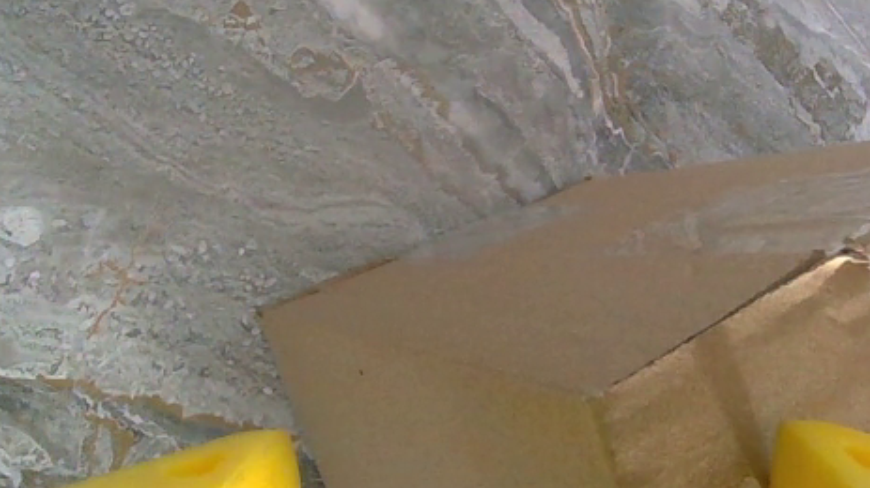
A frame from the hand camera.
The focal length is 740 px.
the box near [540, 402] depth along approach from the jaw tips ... 0.7 centimeters.
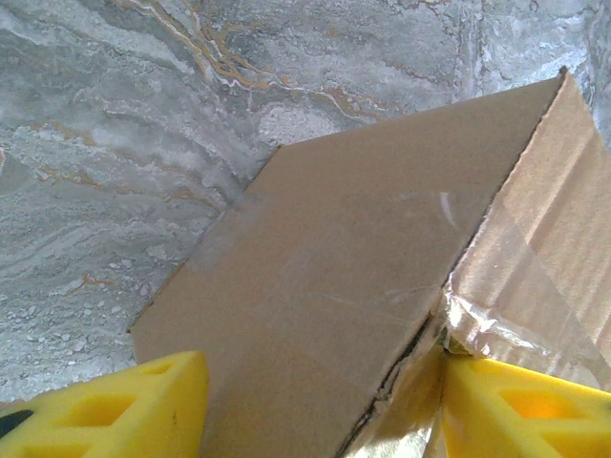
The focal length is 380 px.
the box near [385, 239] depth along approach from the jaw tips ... 1.7 centimeters.
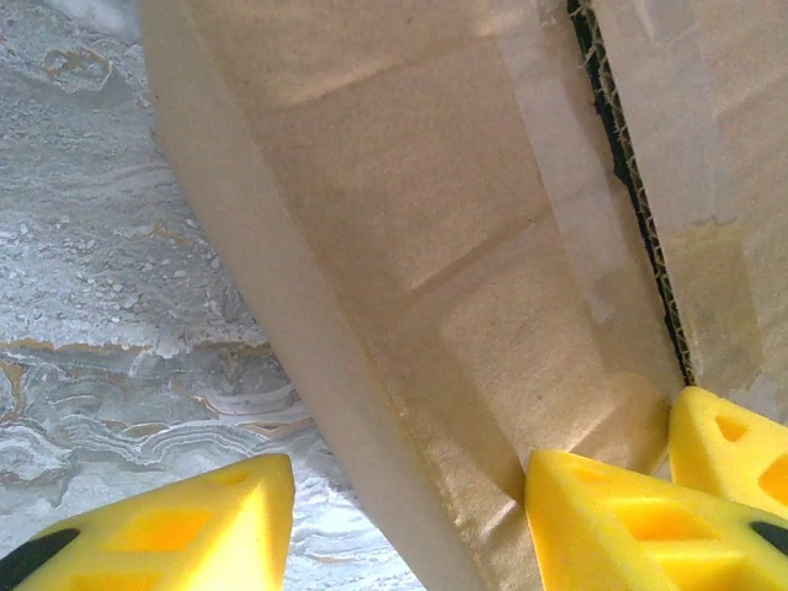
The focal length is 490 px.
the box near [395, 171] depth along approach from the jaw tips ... 0.9 centimeters.
